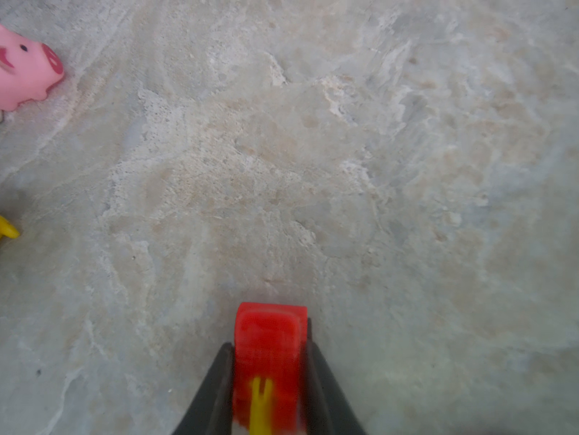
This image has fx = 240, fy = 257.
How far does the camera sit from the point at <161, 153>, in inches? 5.1 inches
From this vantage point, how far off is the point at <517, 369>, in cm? 11.1 centimeters
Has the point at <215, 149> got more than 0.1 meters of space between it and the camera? yes
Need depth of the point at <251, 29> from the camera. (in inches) 6.0 inches
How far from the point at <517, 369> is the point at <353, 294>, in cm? 7.1 centimeters
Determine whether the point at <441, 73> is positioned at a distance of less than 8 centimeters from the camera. no
